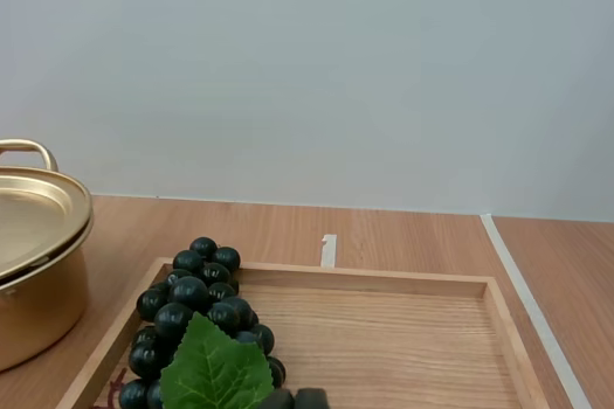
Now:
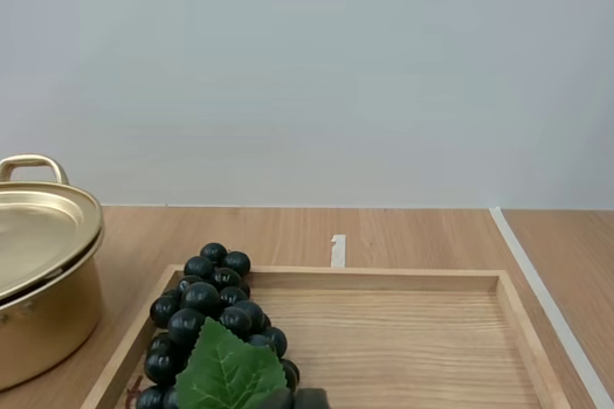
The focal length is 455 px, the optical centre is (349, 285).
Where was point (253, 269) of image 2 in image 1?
[242, 265]
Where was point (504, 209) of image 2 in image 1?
[495, 216]
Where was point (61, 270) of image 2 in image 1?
[47, 258]
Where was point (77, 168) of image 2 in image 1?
[67, 156]
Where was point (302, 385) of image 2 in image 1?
[292, 384]
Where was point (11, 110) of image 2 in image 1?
[0, 93]
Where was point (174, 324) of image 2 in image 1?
[161, 317]
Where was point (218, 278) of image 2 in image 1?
[207, 273]
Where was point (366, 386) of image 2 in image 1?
[352, 387]
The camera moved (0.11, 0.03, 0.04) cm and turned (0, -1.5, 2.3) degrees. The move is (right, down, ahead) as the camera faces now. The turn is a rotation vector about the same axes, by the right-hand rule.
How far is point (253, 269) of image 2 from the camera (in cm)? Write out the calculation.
In image 1: (242, 265)
Lens distortion: small
Without the rotation = (242, 265) rotated by (0, 1.5, -2.3) degrees = (254, 269)
Shift in x = 254 - 253 = 1 px, too small to triangulate
Depth ~ 34.7 cm
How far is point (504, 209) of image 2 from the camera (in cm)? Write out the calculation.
In image 1: (495, 216)
Lens distortion: small
Without the rotation = (495, 216) rotated by (0, 1.5, -2.3) degrees = (505, 209)
Shift in x = 505 - 504 = 1 px, too small to triangulate
Depth ~ 48.3 cm
